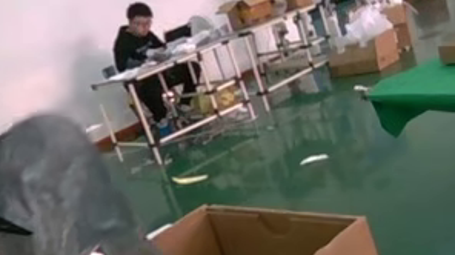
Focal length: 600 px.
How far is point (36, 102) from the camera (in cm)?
505.2
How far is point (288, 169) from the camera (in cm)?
349.2
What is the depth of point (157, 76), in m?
4.83
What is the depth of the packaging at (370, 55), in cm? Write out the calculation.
Actual size ≈ 54.8 cm
Endpoints: (331, 71), (397, 45)
Size in pixels = √((397 − 331)² + (71 − 45)²) = 71 px
Distance from the camera = focal length × actual size ÷ size in pixels = 600 × 54.8 ÷ 71 = 463.1 cm
